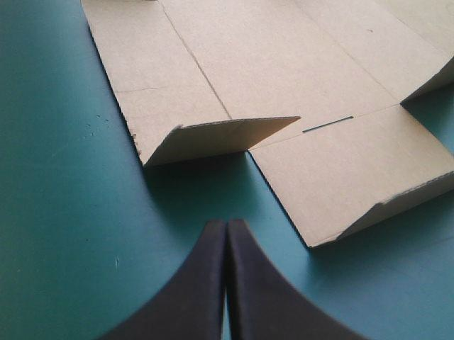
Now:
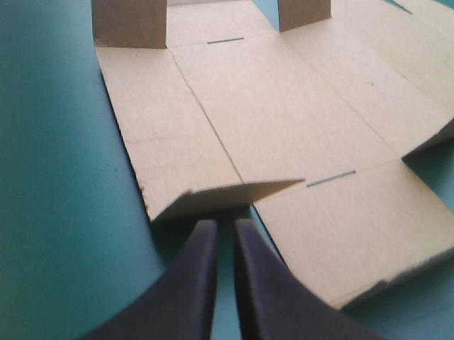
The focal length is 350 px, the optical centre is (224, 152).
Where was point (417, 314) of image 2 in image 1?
[414, 249]
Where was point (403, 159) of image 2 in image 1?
[402, 103]
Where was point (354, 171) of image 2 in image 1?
[351, 117]
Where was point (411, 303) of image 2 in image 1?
[407, 239]
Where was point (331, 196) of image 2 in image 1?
[328, 141]
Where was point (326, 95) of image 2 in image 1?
[323, 43]
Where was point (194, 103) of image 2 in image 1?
[186, 53]
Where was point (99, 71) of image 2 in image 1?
[86, 23]
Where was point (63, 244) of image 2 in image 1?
[55, 191]
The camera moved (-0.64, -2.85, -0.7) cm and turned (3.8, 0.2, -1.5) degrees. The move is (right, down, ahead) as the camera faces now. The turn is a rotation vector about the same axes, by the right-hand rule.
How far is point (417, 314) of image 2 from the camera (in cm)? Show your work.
Same point in image 1: (414, 249)
Lens distortion: small
Without the rotation = (414, 249) rotated by (-3.8, -0.2, 1.5) degrees = (414, 279)
Parallax in y = 279 − 314 = -35 px
Pixels from centre = 279 − 152 = 127 px
Depth = (focal length × move down − pixels from centre × move ahead) / parallax = (350 × (-2.85) − 127 × (-0.7)) / (-35) = (-997.5 − (-88.9)) / (-35) = -908.6 / (-35) = 26.0 cm
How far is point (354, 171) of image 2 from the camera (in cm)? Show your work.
Same point in image 1: (351, 117)
Lens distortion: small
Without the rotation = (351, 117) rotated by (-3.8, -0.2, 1.5) degrees = (350, 144)
Parallax in y = 144 − 171 = -27 px
Pixels from centre = 144 − 152 = -8 px
Depth = (focal length × move down − pixels from centre × move ahead) / parallax = (350 × (-2.85) − (-8) × (-0.7)) / (-27) = (-997.5 − 5.6) / (-27) = -1003.1 / (-27) = 37.2 cm
